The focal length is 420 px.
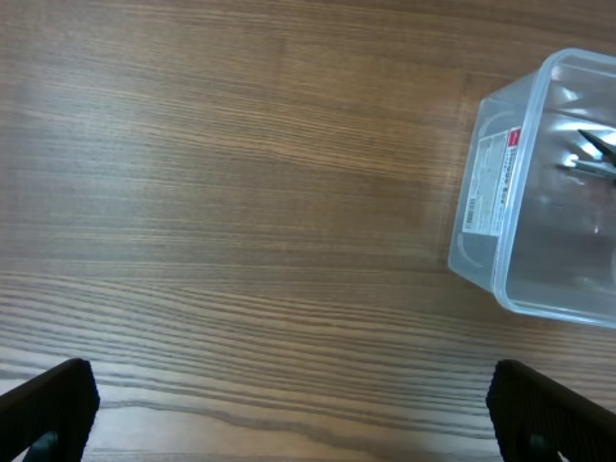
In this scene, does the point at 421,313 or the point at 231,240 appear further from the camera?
the point at 421,313

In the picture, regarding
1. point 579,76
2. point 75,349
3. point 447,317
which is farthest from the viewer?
point 447,317

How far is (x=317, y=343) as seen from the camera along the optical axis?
1.246ft

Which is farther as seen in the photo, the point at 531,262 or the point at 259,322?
the point at 531,262

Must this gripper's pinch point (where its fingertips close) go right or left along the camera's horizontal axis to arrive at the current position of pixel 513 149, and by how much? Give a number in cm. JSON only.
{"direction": "right", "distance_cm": 15.2}

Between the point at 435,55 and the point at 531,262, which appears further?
the point at 531,262

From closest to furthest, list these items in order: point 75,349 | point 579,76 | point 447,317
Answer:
point 579,76 < point 75,349 < point 447,317

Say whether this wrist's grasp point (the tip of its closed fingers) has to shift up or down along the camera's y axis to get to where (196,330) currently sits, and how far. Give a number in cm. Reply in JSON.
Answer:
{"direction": "down", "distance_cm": 5.3}

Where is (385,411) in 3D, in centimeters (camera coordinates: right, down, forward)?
(7.4, 17.2, 39.6)

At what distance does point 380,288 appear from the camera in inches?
15.08

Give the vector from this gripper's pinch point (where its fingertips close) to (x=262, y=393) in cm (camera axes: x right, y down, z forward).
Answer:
(-3.8, 11.4, 28.2)

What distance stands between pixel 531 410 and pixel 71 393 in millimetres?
92

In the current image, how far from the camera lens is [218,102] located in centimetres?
34.7

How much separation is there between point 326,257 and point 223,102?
6.29 inches

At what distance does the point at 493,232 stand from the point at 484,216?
25 mm

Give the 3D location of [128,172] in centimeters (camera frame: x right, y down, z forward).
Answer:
(-14.9, -4.8, 34.2)

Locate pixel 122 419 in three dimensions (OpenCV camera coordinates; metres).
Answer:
(-0.164, 0.167, 0.361)

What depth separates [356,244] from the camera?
37.6 centimetres

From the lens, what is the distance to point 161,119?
1.120 ft

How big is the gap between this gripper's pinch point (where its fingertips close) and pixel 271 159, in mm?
281

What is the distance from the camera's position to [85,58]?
329mm

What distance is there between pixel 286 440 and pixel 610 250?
363 millimetres

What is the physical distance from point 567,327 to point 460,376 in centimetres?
12.0

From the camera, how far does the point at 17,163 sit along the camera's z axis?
0.33 m

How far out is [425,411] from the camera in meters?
0.40

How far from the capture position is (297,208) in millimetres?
365

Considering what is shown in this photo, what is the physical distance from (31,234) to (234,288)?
0.567 feet
